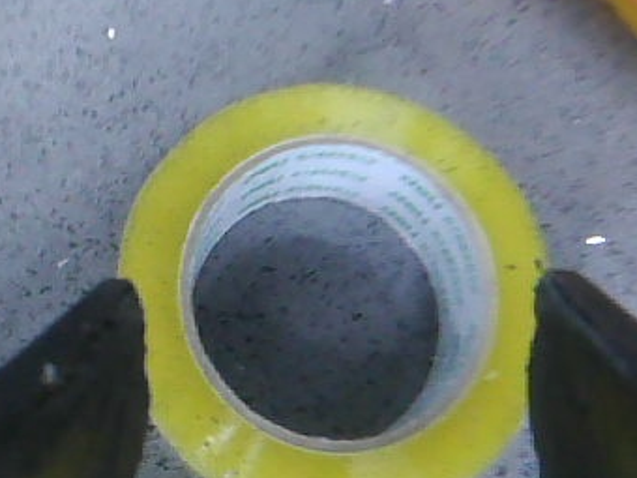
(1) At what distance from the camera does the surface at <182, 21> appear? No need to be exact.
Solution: 30 cm.
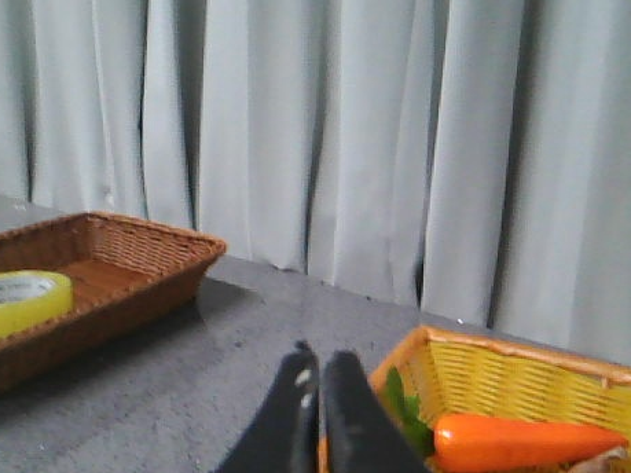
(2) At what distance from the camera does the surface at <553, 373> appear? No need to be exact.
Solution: 53 cm.
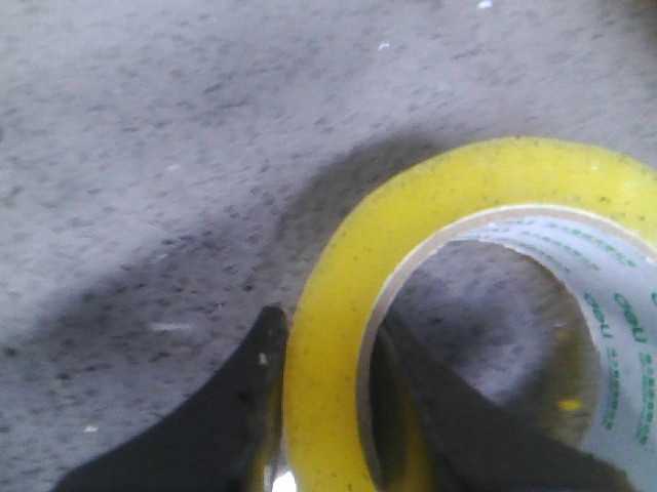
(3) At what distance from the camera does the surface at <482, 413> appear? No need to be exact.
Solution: 7 cm.
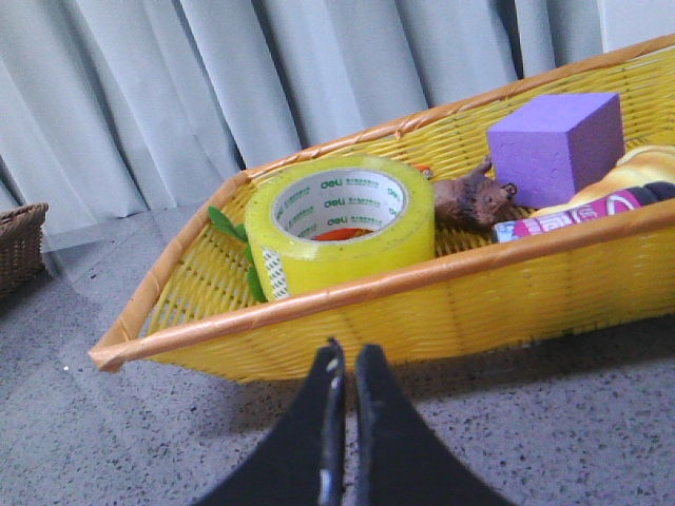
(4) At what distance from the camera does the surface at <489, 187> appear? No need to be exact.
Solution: 34 cm.
